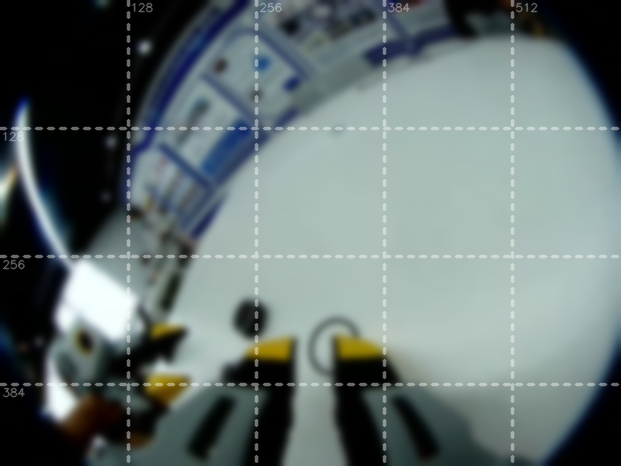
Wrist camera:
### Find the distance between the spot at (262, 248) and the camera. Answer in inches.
12.2 inches

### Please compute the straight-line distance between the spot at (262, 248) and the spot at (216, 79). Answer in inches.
88.8 inches

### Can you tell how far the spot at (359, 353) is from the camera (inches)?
3.5 inches

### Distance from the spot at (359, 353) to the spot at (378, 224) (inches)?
4.6 inches

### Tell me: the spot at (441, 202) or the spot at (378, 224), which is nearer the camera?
the spot at (441, 202)

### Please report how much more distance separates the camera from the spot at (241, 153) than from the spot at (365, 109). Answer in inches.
71.0 inches

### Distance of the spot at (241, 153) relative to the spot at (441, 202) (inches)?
98.6 inches

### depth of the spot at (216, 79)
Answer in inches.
57.4 inches

